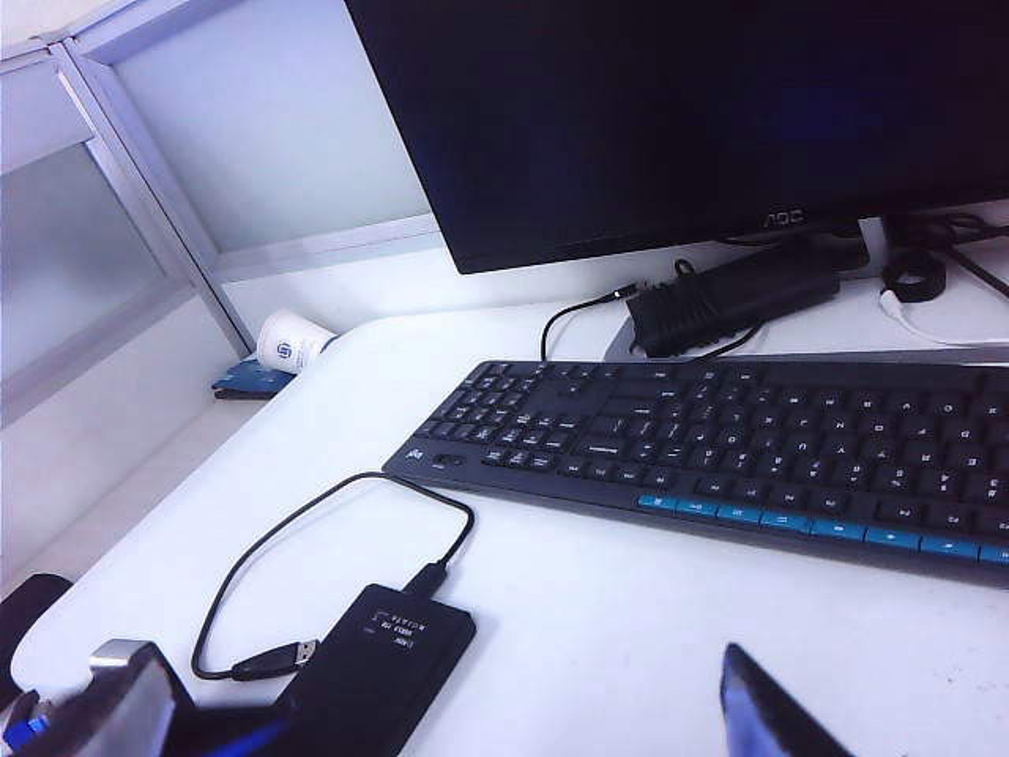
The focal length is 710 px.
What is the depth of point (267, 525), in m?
0.54
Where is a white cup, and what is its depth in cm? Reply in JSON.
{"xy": [289, 343], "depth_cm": 82.9}
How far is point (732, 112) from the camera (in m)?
0.44
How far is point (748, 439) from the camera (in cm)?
40.5
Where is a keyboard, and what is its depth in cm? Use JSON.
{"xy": [874, 464], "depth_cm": 35.8}
